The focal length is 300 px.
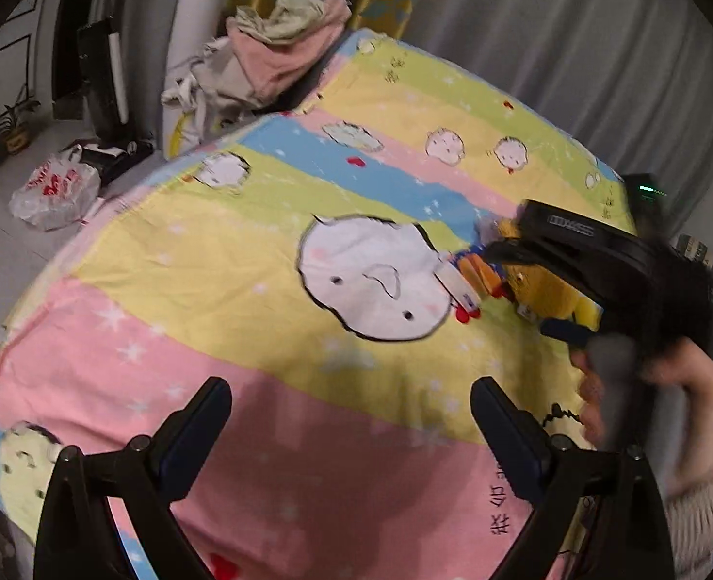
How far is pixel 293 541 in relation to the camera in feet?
0.350

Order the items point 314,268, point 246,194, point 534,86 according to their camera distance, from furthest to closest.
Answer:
point 534,86 → point 246,194 → point 314,268

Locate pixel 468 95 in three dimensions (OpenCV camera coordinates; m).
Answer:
(0.222, -0.386, 0.467)

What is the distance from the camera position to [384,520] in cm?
12.9

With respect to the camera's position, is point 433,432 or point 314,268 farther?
point 314,268

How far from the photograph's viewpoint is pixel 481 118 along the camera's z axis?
1.577 feet

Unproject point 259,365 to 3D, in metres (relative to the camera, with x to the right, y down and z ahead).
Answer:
(-0.058, 0.045, 0.168)

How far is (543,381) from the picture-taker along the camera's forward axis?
23.8cm

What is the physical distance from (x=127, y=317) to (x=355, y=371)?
0.517ft

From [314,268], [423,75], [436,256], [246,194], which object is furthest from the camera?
[423,75]

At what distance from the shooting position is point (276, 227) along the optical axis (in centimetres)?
24.7

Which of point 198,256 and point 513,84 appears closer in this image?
point 198,256

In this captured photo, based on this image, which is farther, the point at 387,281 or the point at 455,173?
the point at 455,173

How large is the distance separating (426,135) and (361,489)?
55.4 cm

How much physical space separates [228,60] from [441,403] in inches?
23.85

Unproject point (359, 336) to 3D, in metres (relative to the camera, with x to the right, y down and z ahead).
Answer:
(0.002, 0.033, 0.210)

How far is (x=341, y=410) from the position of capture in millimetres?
169

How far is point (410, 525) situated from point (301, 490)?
6.7cm

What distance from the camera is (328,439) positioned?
0.506 feet

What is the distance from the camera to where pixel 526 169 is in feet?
1.655

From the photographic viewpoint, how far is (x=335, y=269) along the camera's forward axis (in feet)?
0.794

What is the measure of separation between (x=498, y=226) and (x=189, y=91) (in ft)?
1.919

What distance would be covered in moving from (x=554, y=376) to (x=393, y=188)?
0.296m
